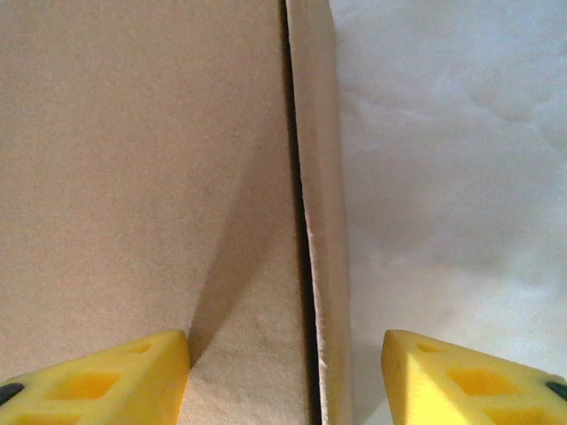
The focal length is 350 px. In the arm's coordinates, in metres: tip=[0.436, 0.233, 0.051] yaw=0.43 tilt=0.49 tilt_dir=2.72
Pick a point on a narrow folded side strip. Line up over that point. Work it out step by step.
Narrow folded side strip: pixel (319, 176)
Where the gripper would land: (286, 347)
Gap right in the picture ≈ 0.011 m
Gap up in the picture ≈ 0.046 m
Picture right, in the arm's axes = (cos(yaw), sin(yaw)) = (cos(0.43), sin(0.43)) = (0.909, 0.417)
Picture up, in the arm's axes = (-sin(yaw), cos(yaw)) = (-0.417, 0.909)
Move = gap right * picture right + gap up * picture up = 0.011 * (0.909, 0.417) + 0.046 * (-0.417, 0.909) = (-0.009, 0.046) m
Target = tip + move = (0.436, 0.233) + (-0.009, 0.046) = (0.427, 0.279) m
Distance to move = sqrt((-0.009)^2 + 0.046^2) = 0.047 m
Lined up already (within 0.02 m)? 0.047 >= 0.02, so no
